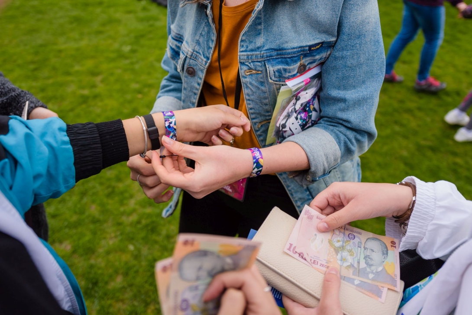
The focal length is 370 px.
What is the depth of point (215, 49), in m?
0.490
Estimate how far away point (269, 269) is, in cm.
39.7
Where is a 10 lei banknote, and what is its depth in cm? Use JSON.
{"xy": [346, 253], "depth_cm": 41.4}
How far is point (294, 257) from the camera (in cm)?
40.0
